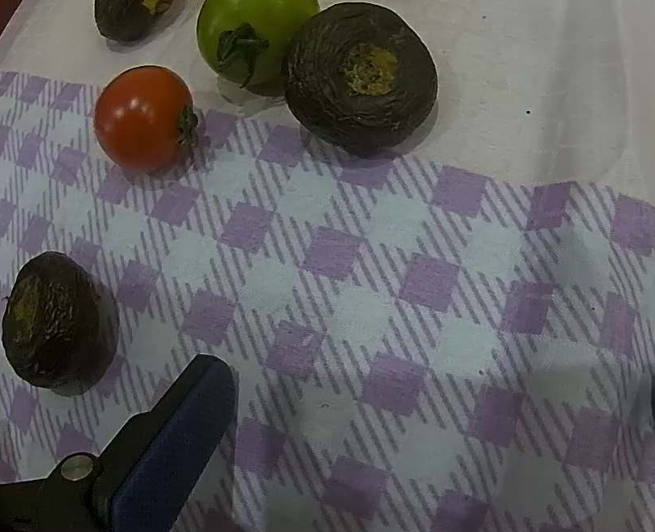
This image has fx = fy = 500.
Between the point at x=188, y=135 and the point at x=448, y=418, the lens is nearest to the point at x=448, y=418.
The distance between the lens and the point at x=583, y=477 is 8.9 centimetres.
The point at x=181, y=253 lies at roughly 13.7 centimetres from the camera.
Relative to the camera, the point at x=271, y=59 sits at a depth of 13.0 centimetres.
